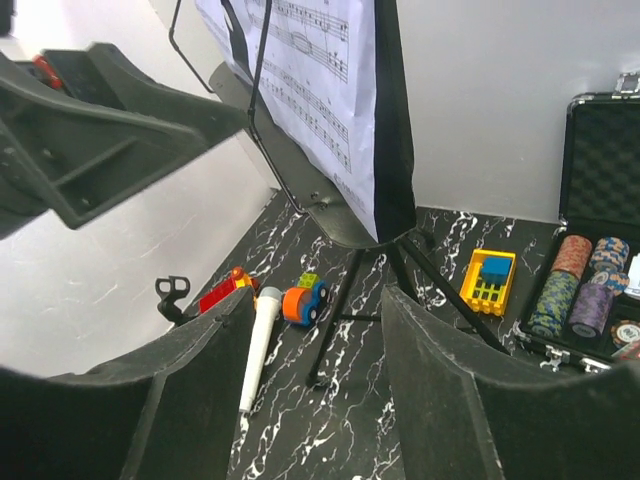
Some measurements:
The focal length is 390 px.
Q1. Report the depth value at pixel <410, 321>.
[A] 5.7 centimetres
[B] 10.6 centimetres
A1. B

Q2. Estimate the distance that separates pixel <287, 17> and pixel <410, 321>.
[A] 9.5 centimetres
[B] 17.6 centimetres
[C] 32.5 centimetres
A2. B

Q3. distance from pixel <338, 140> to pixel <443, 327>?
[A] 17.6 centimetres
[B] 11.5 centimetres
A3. B

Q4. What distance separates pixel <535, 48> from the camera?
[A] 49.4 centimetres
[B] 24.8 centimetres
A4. A

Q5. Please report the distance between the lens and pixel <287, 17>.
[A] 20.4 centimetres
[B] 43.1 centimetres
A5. A

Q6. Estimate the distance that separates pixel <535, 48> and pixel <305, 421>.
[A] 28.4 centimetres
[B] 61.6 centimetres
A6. B

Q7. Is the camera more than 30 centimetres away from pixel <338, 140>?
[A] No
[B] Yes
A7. A

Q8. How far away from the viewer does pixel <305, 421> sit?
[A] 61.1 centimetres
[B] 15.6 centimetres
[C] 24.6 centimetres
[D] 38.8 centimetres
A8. A

